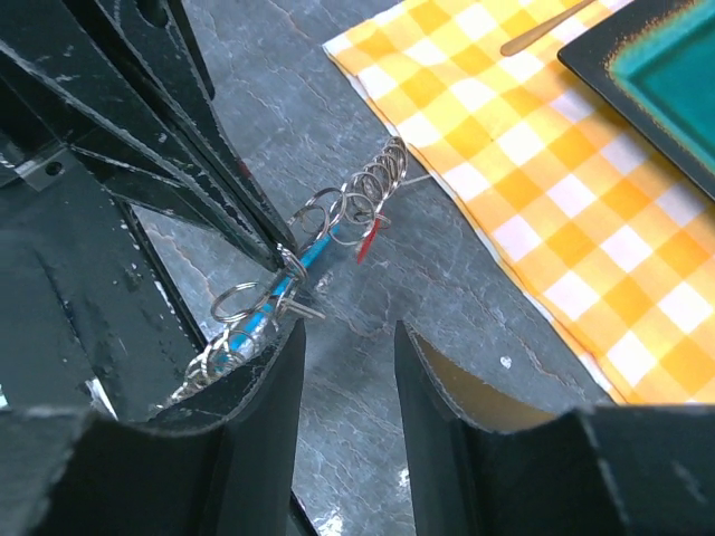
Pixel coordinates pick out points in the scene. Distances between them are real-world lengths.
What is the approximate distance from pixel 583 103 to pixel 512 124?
0.193ft

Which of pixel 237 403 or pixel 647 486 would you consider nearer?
pixel 647 486

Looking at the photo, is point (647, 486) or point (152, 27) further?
point (152, 27)

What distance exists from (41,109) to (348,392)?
206mm

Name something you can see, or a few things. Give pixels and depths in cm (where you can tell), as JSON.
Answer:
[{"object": "cyan-blue clip", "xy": [304, 259]}, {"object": "tiny metal key", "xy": [299, 307]}, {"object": "red key tag", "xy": [368, 241], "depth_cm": 29.4}, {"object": "keyring", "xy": [335, 212]}]

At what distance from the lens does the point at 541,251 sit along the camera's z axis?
284 mm

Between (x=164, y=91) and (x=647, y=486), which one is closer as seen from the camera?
(x=647, y=486)

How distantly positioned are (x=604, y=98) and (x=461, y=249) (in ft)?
0.463

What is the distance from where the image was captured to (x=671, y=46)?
0.319 meters

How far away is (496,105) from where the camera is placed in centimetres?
31.4

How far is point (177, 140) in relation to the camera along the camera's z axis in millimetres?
126

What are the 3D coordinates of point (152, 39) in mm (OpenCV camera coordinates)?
(-56, -63, 119)

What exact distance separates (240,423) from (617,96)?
334 millimetres

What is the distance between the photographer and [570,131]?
309mm

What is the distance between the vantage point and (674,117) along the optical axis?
0.993 ft

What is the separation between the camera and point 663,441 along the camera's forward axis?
3.2 centimetres

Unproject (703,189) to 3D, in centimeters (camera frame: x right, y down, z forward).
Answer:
(22.1, -5.1, 27.5)

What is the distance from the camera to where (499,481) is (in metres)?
0.052
